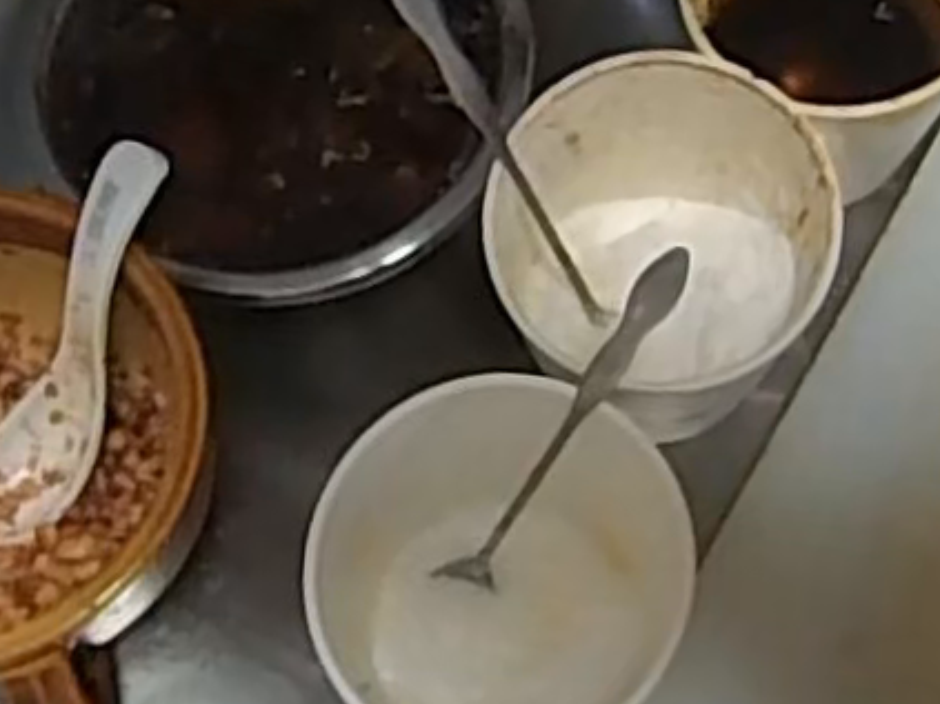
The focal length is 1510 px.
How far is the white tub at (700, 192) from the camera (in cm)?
52.4
